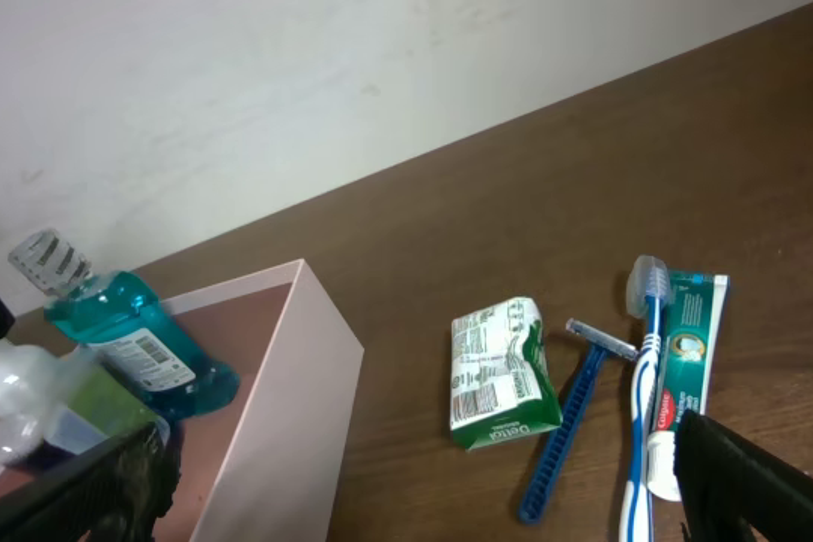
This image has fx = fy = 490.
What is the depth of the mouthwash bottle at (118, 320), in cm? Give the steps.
Actual size ≈ 17.3 cm
Edges: (25, 241), (220, 407)
Size in pixels = √((220 − 25)² + (407 − 241)²) = 256 px
Depth = focal length × actual size / size in pixels = 490 × 17.3 / 256 = 33.1 cm
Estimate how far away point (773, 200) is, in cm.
32.3
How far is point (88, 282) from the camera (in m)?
0.318
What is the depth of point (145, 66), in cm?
55.8
